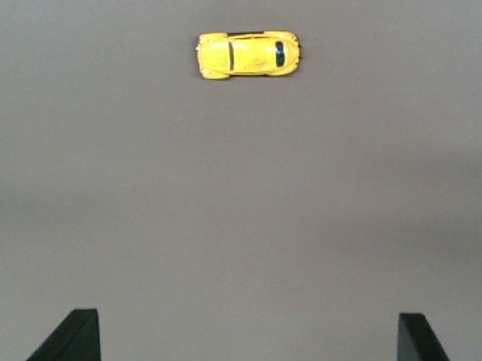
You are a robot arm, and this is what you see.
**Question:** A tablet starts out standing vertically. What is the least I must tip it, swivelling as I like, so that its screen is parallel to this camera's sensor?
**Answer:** 73°.

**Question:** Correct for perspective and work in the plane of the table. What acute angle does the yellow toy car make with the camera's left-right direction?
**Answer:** 4°.

